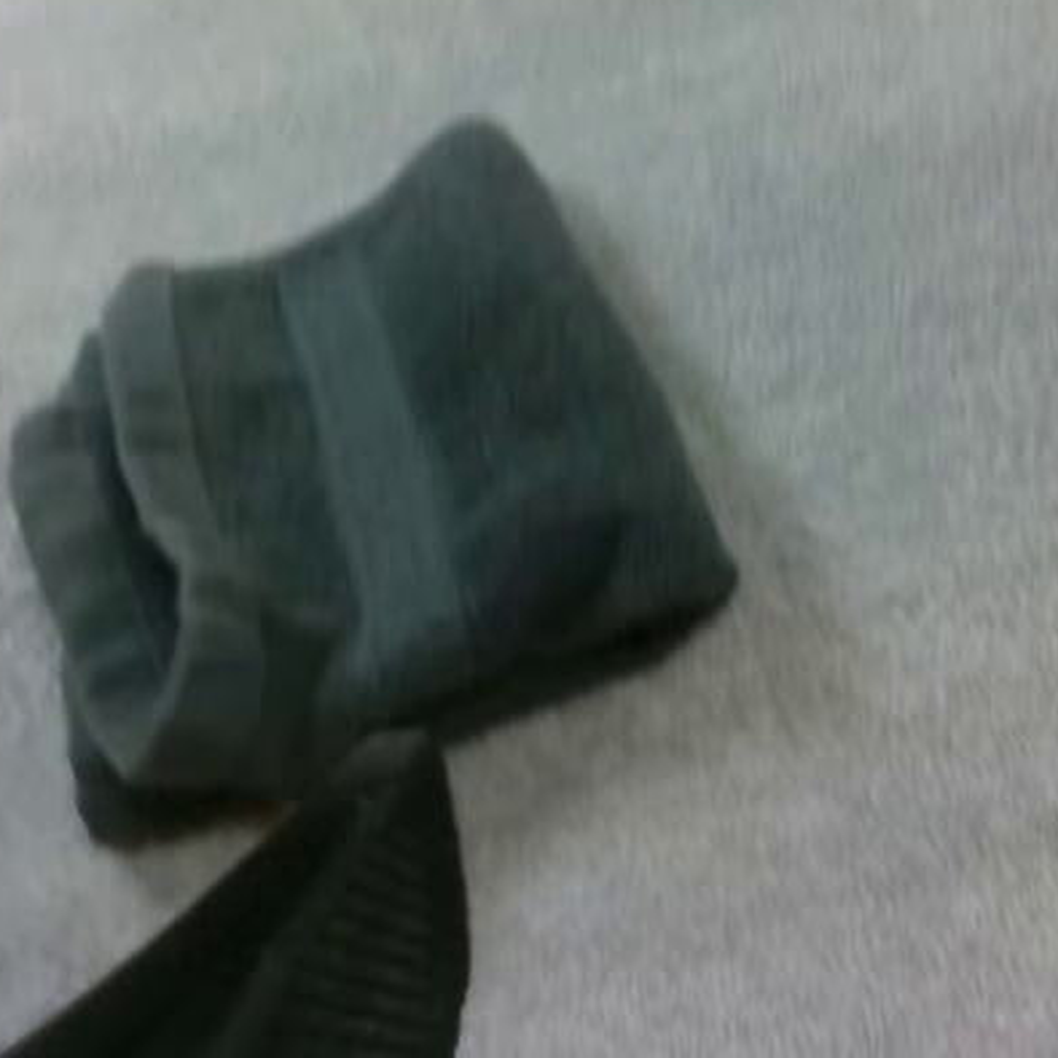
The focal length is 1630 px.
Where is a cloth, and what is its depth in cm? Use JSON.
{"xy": [353, 482], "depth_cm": 36.0}
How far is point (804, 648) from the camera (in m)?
0.34
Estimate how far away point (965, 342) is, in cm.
38.6
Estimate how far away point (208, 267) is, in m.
0.42
